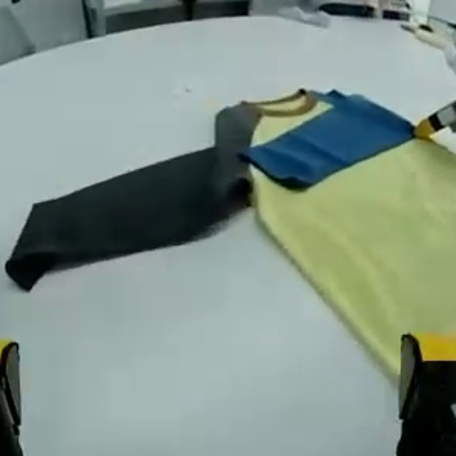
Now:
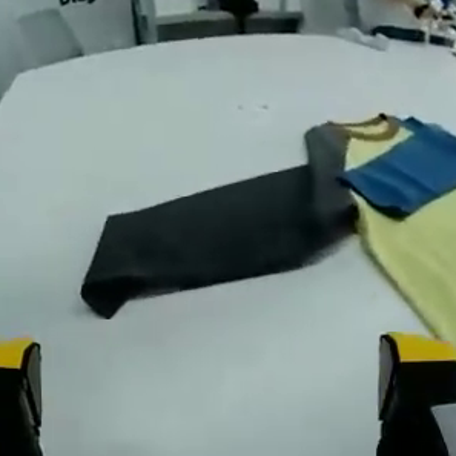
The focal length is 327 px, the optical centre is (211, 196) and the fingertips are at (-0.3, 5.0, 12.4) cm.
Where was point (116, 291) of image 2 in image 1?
[35, 265]
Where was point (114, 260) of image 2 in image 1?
[36, 241]
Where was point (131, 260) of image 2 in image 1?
[50, 240]
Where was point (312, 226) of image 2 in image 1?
[209, 201]
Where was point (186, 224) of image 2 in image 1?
[101, 206]
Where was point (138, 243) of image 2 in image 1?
[58, 225]
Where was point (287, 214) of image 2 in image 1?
[189, 191]
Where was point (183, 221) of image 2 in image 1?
[98, 204]
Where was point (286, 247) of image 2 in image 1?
[184, 222]
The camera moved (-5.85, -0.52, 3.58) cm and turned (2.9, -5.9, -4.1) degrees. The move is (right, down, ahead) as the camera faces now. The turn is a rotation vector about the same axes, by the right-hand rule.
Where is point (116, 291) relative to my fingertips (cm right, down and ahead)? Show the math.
In image 1: (35, 265)
Lens distortion: too large to triangulate
Estimated depth ≈ 22.5 cm
Right of the camera ≈ -7.0 cm
Down from the camera ≈ 6.9 cm
Offset = (right, down, depth) − fingertips = (-7.0, 6.9, 22.5) − (-0.3, 5.0, 12.4) = (-6.7, 1.9, 10.1) cm
Is that point where the fingertips would close? no
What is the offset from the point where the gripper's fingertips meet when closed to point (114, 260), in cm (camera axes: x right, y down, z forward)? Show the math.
In image 1: (36, 241)
Lens distortion: too large to triangulate
Estimated depth ≈ 24.1 cm
Right of the camera ≈ -7.5 cm
Down from the camera ≈ 4.9 cm
Offset = (right, down, depth) − fingertips = (-7.5, 4.9, 24.1) − (-0.3, 5.0, 12.4) = (-7.2, -0.1, 11.7) cm
Is that point where the fingertips would close? no
